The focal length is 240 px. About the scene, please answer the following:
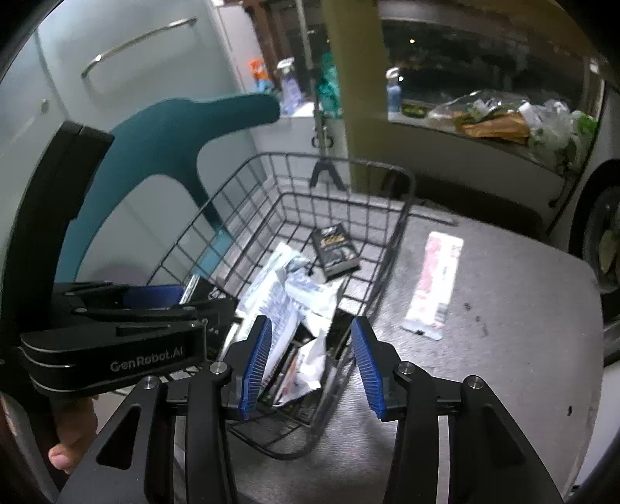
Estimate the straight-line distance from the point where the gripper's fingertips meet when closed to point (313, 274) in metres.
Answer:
0.185

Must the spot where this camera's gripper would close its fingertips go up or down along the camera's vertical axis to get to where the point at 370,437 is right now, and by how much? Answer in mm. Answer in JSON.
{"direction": "down", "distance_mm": 146}

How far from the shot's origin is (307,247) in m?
0.342

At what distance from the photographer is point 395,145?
0.759 m

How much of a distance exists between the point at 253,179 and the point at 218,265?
2.803ft

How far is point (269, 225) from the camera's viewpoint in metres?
0.381

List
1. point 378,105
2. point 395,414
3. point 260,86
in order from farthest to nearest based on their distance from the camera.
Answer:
point 260,86, point 378,105, point 395,414

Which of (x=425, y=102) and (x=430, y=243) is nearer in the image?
(x=430, y=243)

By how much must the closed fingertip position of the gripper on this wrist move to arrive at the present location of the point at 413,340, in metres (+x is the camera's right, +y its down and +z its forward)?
(0.117, 0.053, 0.111)

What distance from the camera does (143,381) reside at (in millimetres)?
64

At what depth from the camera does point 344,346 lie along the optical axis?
255 millimetres

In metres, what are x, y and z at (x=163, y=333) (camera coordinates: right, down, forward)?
(-0.073, 0.037, 0.101)

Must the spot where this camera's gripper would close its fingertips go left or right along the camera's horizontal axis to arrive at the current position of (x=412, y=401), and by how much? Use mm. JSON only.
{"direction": "right", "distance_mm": 31}

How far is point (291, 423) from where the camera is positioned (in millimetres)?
215

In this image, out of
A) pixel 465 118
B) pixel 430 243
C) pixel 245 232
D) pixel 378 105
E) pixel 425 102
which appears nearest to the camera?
pixel 430 243

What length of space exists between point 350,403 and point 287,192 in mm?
346

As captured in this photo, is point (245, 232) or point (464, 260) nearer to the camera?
point (464, 260)

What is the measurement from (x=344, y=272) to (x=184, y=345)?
228 millimetres

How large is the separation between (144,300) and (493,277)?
39.2 cm

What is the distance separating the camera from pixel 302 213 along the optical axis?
38.3 centimetres

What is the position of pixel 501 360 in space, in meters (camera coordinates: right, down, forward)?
(0.229, 0.118, 0.195)

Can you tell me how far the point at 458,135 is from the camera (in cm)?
60.9

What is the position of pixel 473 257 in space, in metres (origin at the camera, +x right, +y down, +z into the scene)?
(0.231, -0.005, 0.277)

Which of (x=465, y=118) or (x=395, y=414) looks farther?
(x=465, y=118)

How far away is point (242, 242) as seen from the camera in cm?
36.8

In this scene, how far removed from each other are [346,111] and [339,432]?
1.596 ft

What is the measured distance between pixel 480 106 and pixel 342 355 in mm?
930
